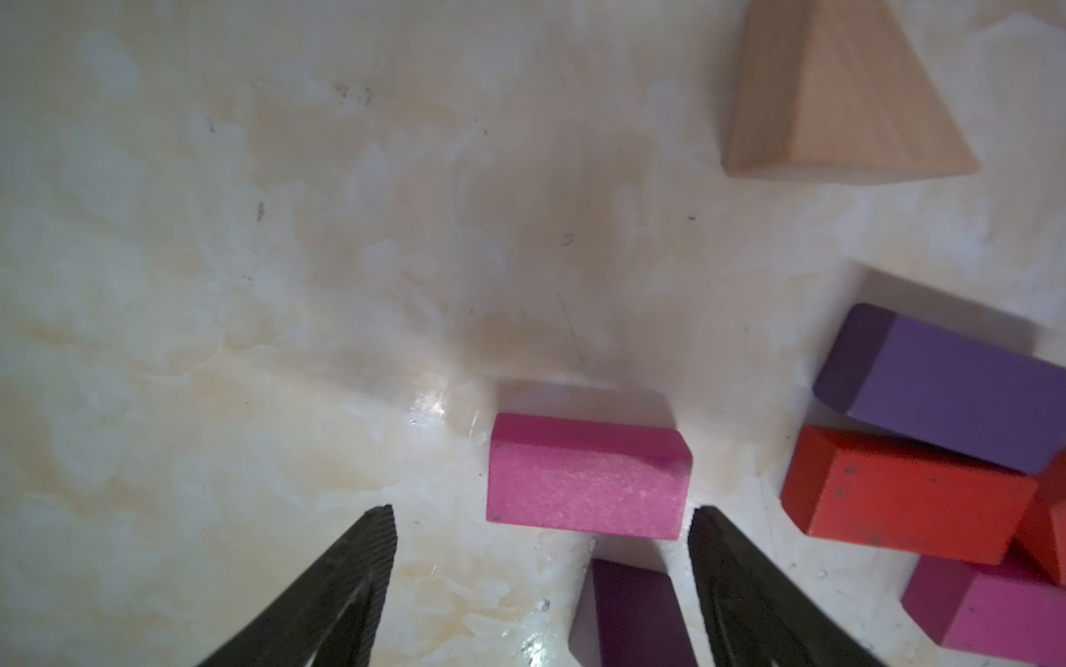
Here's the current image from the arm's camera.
- the magenta block seen at x=575, y=476 estimated length: 5.9 cm
